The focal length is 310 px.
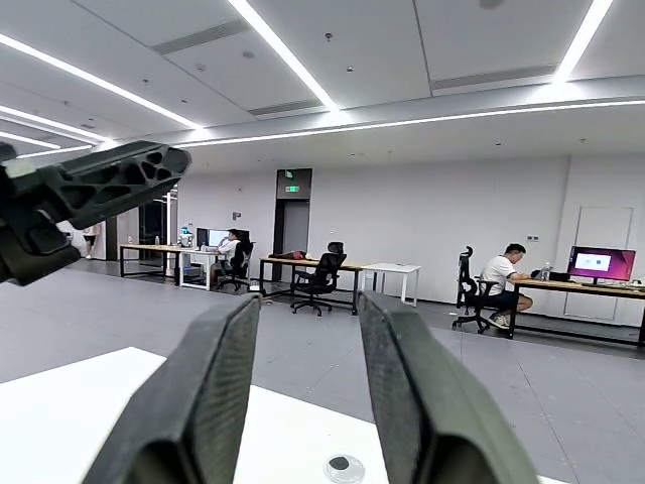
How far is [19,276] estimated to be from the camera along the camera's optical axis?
0.490 feet

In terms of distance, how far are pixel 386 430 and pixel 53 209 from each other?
0.183m

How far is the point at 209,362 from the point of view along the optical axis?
0.213 ft

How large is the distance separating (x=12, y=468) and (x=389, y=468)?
55.3 cm

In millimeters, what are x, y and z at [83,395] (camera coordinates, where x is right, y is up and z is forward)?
(-417, -230, 540)

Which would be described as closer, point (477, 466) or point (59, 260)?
point (477, 466)

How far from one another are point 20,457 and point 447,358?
59.0 centimetres

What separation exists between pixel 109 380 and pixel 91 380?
34mm

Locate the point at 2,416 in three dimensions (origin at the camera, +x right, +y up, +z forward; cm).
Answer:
(-50.0, -23.9, 46.7)

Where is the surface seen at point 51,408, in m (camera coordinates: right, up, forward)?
(-0.441, -0.236, 0.500)

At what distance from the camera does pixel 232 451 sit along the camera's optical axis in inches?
2.83

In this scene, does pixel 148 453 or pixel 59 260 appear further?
pixel 59 260

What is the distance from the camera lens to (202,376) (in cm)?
6.2

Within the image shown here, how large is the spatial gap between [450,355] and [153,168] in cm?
18.2

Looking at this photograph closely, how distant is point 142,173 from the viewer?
171mm

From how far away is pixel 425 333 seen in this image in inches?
2.80

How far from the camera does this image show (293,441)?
446mm

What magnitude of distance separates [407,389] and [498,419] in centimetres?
1.6

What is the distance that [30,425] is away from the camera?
0.459m

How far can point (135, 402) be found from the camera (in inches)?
2.34
